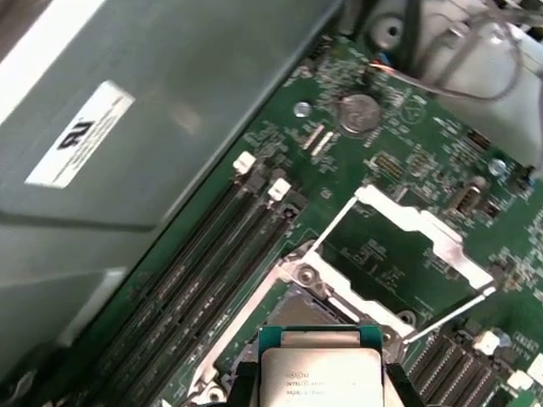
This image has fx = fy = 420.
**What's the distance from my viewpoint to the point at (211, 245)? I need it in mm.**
About 206 millimetres.

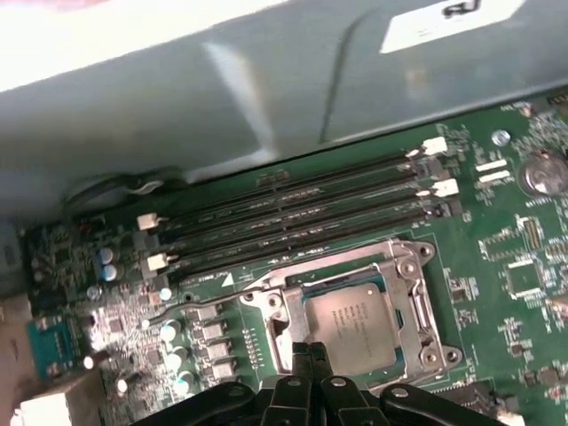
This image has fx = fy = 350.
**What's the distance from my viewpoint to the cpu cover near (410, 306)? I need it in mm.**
About 175 millimetres.

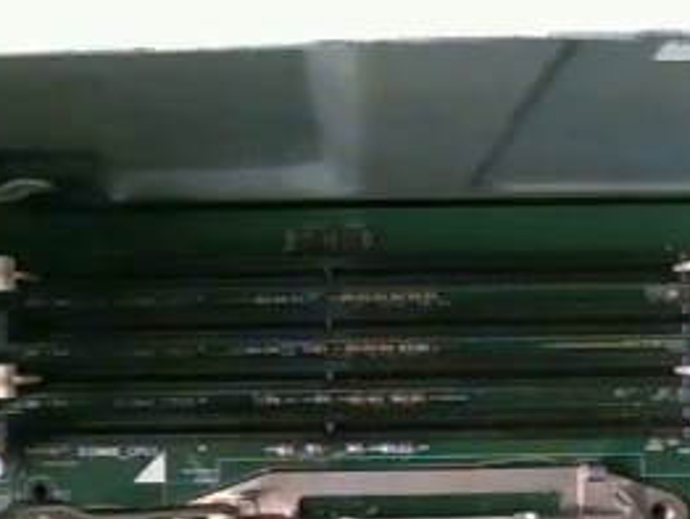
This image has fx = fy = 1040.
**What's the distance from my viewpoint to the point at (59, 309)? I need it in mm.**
About 211 millimetres.

